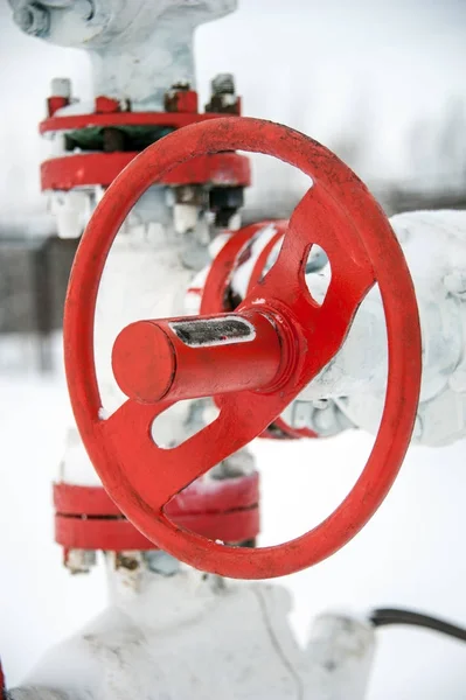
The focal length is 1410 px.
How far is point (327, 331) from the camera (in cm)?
105.9
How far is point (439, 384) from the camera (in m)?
1.279
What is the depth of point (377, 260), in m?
0.991
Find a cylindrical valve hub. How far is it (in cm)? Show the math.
Pixel: (199, 356)
Edge pixels: (112, 365), (285, 347)
Size in pixels = sqrt((285 - 112)**2 + (365 - 347)**2) = 174 px
Real size ~ 12.7 cm
Distance from the camera = focal length * real size / size in pixels = 1410 * 12.7 / 174 = 102.9 cm
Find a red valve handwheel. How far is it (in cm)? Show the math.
Pixel: (268, 306)
Edge pixels: (187, 561), (306, 138)
Size in pixels = sqrt((306 - 187)**2 + (561 - 138)**2) = 439 px
Real size ~ 33.4 cm
Distance from the camera = focal length * real size / size in pixels = 1410 * 33.4 / 439 = 107.3 cm
